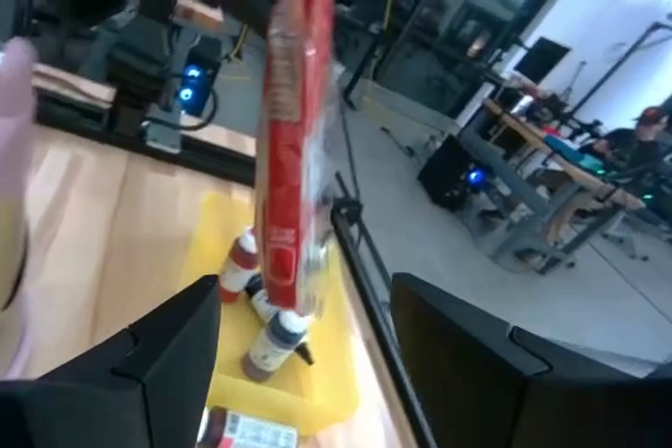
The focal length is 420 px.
Operator: I need to know whether the bottle seen at <241, 437> is less than 25 inches from the hand's fingertips. (yes/no)
Robot: yes
